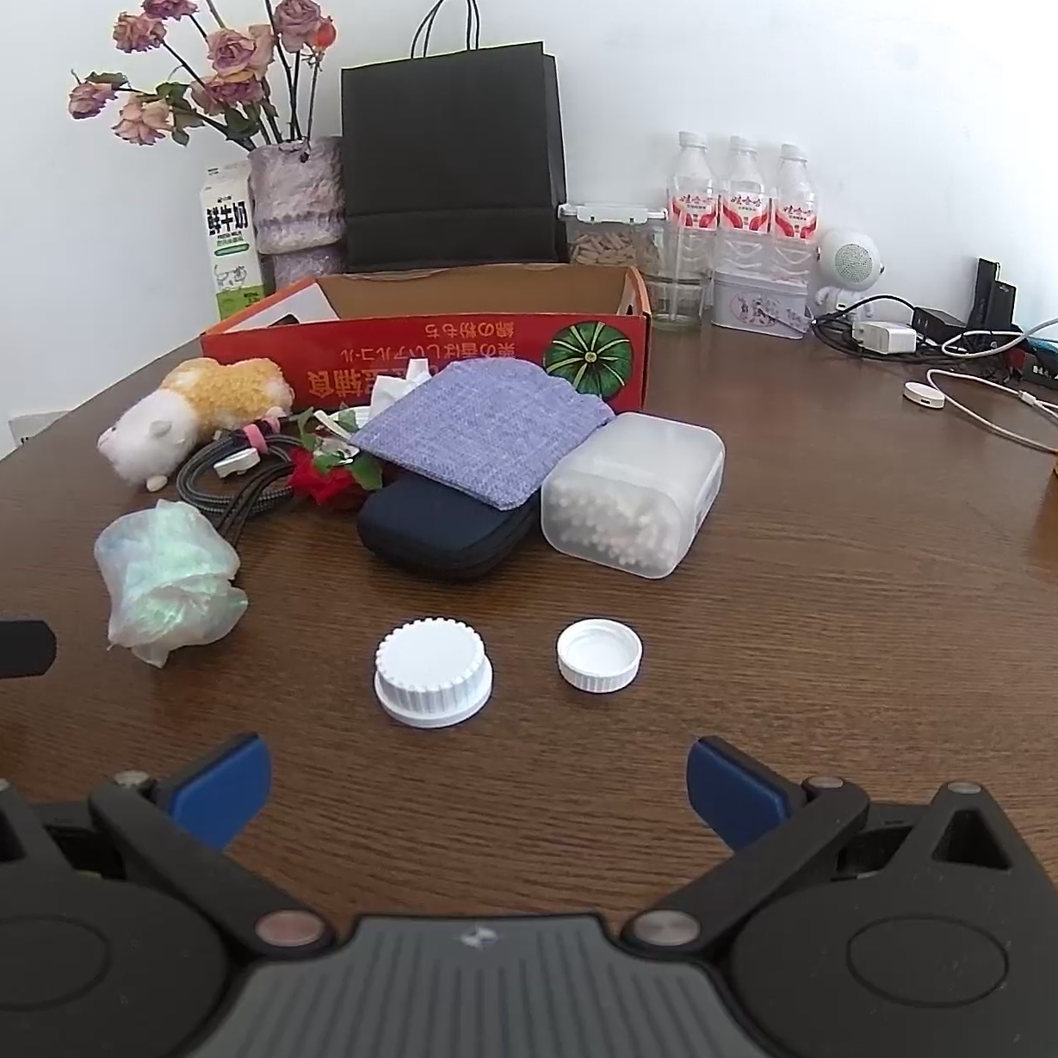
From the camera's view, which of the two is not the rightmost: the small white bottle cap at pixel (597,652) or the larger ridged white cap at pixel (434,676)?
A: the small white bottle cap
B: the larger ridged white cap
B: the larger ridged white cap
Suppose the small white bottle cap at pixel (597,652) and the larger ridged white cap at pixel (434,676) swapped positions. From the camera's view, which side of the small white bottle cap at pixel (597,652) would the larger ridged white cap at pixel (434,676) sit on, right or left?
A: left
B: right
B: right
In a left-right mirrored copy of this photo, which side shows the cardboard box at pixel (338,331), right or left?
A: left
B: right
B: right
